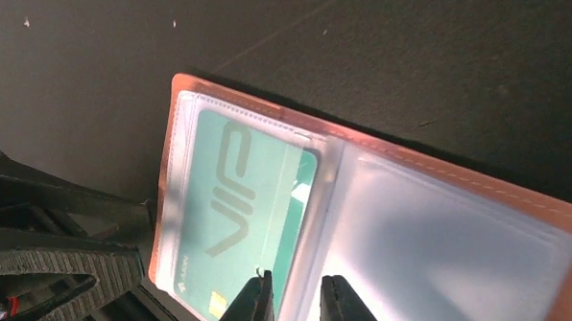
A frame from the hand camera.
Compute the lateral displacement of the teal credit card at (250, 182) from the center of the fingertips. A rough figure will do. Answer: 16 mm to the left
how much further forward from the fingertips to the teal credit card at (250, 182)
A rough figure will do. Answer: 46 mm
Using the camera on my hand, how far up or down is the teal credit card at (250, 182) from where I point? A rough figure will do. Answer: 8 mm up
